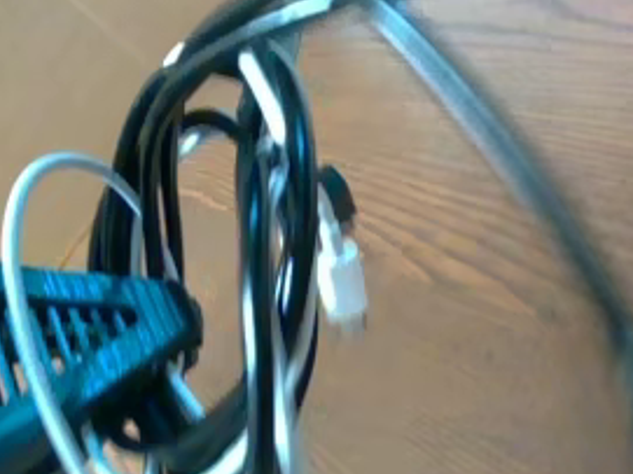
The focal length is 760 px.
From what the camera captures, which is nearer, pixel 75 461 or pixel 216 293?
pixel 75 461

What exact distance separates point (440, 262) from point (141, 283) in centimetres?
35.6

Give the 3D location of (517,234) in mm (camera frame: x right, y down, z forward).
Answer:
(124, 0, 488)

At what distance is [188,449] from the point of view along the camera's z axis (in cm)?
16.3

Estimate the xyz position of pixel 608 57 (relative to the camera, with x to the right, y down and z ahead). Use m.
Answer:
(0.190, -0.117, 0.528)

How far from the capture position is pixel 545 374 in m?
0.418

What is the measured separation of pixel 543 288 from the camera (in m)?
0.453

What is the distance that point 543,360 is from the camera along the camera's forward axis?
42.4cm

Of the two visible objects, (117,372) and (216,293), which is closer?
(117,372)

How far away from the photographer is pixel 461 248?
51.4 centimetres

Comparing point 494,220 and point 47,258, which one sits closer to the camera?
point 494,220

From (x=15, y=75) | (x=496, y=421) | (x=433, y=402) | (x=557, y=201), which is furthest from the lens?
(x=15, y=75)

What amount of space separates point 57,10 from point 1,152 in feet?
0.601

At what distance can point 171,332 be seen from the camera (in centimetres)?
18.2

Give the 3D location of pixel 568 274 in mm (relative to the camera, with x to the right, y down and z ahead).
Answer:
(143, 22, 446)

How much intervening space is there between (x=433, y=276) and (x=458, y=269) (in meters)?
0.019

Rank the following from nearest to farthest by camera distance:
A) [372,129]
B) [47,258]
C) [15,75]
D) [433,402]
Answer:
[433,402] < [372,129] < [15,75] < [47,258]

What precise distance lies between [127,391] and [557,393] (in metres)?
0.292

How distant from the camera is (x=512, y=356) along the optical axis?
0.438m

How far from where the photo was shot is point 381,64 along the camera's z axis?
28.22 inches

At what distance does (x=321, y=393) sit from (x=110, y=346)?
1.184 ft

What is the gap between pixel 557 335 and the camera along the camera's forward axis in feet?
1.399

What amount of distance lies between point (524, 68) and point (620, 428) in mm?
296
